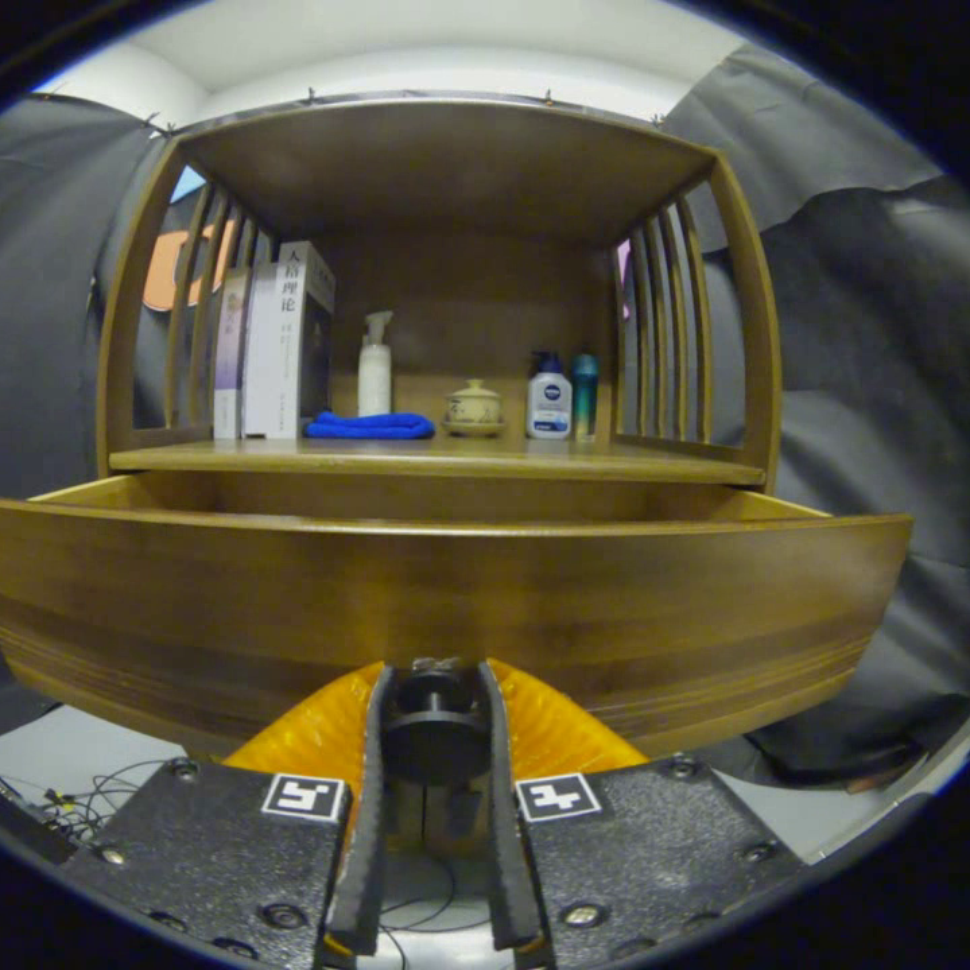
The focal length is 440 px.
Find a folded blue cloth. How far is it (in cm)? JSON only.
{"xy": [369, 426], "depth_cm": 47.6}
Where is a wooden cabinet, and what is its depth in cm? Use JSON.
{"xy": [431, 337], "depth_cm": 59.8}
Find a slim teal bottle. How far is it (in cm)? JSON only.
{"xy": [585, 394], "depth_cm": 59.5}
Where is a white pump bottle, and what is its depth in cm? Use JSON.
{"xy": [375, 364], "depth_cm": 55.8}
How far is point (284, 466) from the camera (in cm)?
27.0
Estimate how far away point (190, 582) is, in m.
0.132
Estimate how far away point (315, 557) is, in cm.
13.2
